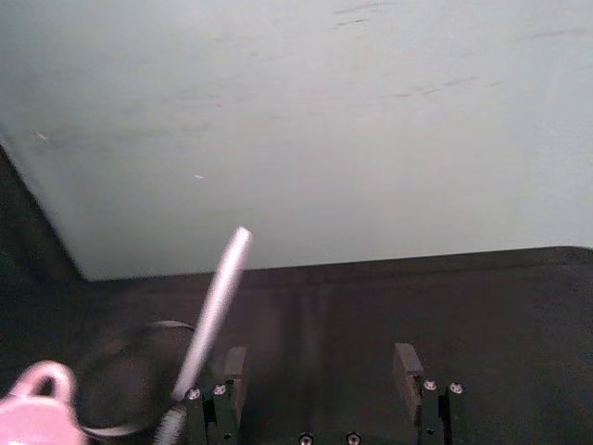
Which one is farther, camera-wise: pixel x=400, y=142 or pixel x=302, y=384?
pixel x=400, y=142

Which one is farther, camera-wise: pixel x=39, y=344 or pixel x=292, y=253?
pixel x=292, y=253

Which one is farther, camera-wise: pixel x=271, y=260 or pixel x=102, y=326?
pixel x=271, y=260

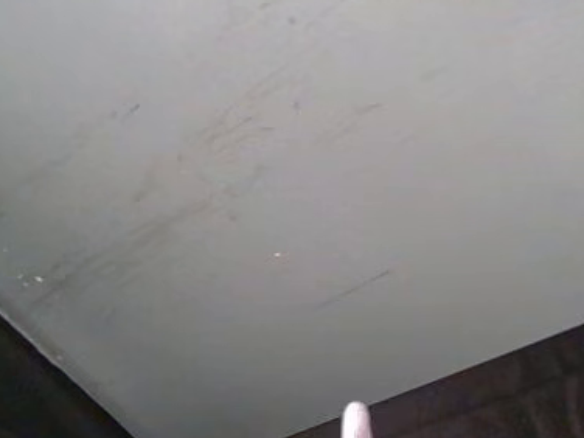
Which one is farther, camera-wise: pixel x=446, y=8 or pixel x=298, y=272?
pixel x=298, y=272

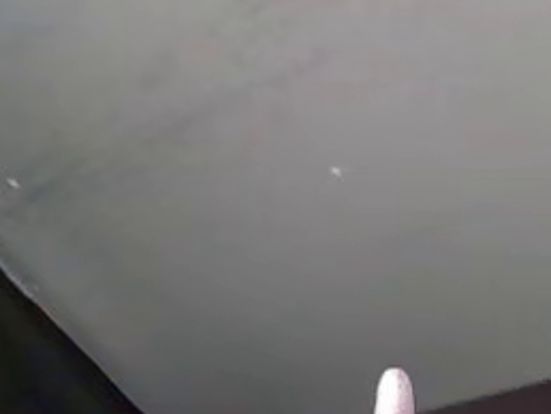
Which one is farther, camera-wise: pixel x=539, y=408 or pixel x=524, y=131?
pixel x=524, y=131

